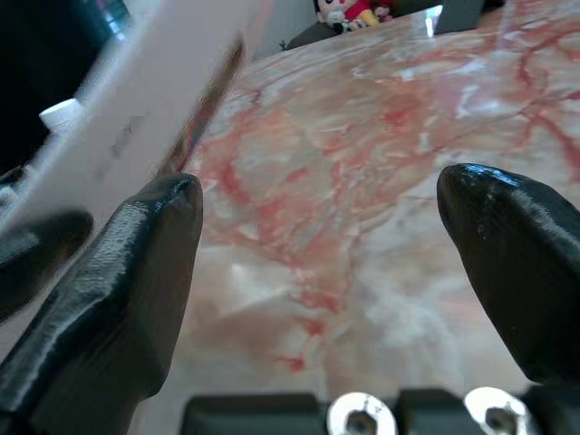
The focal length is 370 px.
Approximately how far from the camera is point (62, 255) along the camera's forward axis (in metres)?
0.122

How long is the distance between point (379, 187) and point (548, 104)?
0.164m

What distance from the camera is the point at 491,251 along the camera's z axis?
0.253 feet

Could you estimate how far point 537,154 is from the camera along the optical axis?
0.261 metres

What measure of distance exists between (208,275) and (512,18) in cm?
55.6

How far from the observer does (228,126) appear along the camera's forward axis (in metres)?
0.556

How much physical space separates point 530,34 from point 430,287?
42.0cm

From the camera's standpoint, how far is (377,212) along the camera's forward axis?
10.51 inches

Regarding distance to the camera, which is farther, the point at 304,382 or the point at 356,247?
the point at 356,247

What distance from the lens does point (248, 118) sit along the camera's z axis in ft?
1.824

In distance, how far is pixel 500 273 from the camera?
0.245 feet

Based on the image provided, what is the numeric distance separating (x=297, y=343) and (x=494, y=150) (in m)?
0.210

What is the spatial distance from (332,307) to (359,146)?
7.72 inches

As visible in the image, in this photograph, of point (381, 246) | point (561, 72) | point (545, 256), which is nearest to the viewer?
point (545, 256)

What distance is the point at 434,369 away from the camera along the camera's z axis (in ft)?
0.539

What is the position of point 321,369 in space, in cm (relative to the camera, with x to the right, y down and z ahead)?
(1.6, 7.7, 18.2)

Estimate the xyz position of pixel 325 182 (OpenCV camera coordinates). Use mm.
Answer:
(33, -27, 325)

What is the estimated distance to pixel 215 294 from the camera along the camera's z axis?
253 mm

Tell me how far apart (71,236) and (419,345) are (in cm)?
15.5

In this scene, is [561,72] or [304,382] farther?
[561,72]

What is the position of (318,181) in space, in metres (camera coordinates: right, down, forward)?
(0.027, -0.028, 0.331)

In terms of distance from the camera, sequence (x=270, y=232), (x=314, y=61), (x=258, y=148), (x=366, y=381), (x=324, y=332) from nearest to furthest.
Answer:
(x=366, y=381) < (x=324, y=332) < (x=270, y=232) < (x=258, y=148) < (x=314, y=61)

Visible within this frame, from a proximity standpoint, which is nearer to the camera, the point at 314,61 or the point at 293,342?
the point at 293,342
